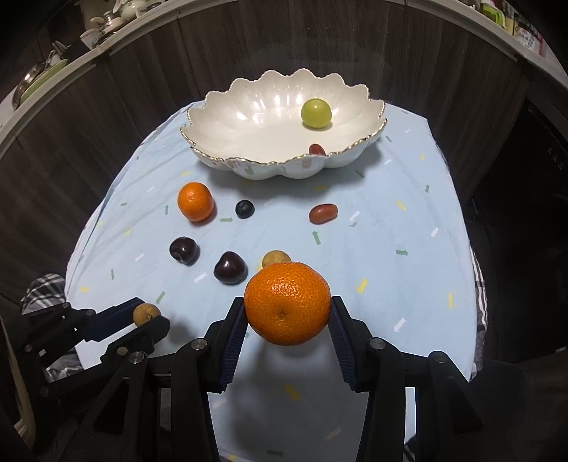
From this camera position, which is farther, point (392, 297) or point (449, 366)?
point (392, 297)

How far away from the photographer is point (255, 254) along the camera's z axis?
0.706ft

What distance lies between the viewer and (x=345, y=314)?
98 millimetres

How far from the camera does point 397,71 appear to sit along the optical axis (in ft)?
1.236

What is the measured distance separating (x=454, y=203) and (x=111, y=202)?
511 mm

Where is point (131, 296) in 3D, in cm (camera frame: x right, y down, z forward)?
(-17.6, 5.8, 19.8)

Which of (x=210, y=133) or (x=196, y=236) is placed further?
(x=210, y=133)

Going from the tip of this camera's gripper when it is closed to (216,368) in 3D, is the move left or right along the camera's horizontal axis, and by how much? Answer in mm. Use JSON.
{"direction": "left", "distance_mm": 27}

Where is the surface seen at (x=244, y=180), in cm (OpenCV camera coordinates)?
(-5.4, -8.2, 26.8)

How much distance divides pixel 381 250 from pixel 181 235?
0.719ft

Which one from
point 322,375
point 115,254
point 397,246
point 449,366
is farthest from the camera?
point 115,254

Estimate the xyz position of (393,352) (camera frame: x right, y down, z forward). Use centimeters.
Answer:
(4.0, 4.1, 6.9)

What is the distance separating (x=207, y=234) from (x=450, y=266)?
10.50 inches

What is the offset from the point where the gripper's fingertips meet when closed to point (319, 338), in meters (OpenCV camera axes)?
(0.026, 0.041, 0.040)

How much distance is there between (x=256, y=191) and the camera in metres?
0.257

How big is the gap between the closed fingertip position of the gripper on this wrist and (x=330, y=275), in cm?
7.9

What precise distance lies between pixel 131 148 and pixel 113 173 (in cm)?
14.6

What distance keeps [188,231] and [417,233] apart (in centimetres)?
25.7

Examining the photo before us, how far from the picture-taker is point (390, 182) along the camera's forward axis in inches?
9.71

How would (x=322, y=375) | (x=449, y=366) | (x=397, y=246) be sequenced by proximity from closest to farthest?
(x=449, y=366)
(x=322, y=375)
(x=397, y=246)

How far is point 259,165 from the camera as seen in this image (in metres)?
0.198

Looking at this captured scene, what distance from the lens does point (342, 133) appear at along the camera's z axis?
29.5 centimetres

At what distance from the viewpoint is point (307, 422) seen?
13.3 centimetres

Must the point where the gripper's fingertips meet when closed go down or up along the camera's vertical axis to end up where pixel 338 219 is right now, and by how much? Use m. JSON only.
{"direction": "up", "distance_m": 0.064}

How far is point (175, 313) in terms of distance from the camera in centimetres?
18.8

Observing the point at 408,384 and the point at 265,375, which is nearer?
the point at 408,384

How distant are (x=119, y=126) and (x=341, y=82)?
0.850 meters
